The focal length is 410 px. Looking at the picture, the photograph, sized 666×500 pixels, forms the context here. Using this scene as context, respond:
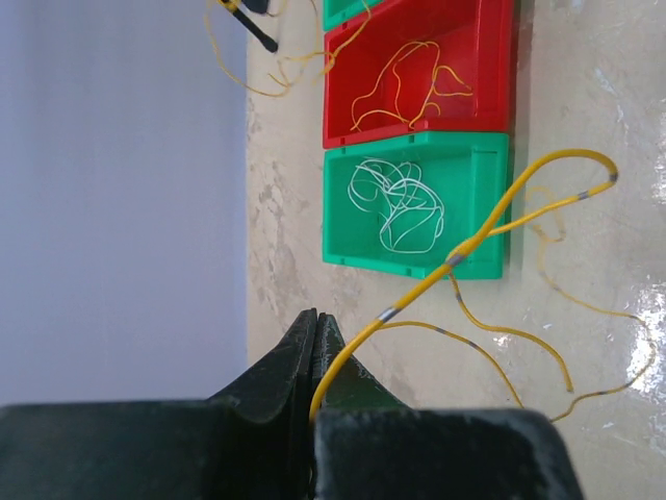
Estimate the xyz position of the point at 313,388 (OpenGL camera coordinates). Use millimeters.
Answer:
(-5, -28, -83)

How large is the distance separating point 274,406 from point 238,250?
0.739m

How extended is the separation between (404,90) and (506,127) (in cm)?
14.8

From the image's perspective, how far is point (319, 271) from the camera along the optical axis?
58.1 centimetres

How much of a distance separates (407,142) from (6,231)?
0.595 m

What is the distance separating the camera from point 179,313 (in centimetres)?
73.9

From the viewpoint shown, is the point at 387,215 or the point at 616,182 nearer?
the point at 616,182

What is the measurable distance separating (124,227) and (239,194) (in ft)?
0.679

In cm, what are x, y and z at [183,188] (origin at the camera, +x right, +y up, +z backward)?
(-27.8, 11.6, -72.1)

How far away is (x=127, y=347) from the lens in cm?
69.4

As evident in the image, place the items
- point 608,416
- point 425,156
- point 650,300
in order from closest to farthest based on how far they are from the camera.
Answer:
point 650,300, point 608,416, point 425,156

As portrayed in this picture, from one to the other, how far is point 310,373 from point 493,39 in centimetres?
32.7

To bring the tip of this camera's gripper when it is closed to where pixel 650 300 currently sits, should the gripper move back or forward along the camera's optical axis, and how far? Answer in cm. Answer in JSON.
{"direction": "forward", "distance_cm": 13.1}

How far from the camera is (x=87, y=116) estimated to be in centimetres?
62.6

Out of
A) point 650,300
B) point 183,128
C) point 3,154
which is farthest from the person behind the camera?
point 183,128

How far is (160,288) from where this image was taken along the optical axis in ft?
2.349

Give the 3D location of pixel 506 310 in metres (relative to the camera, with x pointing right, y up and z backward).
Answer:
(0.150, -0.052, -0.364)

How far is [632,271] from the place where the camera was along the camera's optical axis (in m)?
0.287

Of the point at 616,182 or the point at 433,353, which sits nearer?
the point at 616,182

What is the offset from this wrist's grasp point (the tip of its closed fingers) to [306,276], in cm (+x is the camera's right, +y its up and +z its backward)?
(-4.1, -1.0, -46.0)

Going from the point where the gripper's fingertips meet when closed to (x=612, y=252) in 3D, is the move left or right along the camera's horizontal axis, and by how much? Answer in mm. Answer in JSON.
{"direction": "right", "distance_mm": 209}

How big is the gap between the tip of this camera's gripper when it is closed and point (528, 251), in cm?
26.1

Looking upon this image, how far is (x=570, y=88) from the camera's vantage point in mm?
311

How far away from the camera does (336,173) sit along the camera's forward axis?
1.412 feet

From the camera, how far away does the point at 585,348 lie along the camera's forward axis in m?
0.314

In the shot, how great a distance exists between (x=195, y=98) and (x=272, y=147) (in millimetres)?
183

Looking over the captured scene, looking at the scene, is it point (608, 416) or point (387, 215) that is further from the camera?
point (387, 215)
